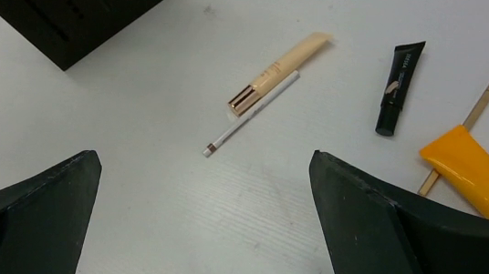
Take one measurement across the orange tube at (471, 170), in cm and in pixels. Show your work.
Real size ≈ 3.6 cm
Endpoints: (455, 188), (488, 154)
Size in pixels = √((488 − 455)² + (188 − 154)²) = 47 px
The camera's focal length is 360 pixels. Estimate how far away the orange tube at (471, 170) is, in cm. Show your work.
Depth = focal length × real size / size in pixels = 360 × 3.6 / 47 = 27.6 cm
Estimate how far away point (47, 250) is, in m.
0.103
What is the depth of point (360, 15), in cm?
37.7
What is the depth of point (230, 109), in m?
0.368
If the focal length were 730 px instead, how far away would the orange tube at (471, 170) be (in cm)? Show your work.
Depth = focal length × real size / size in pixels = 730 × 3.6 / 47 = 55.9 cm
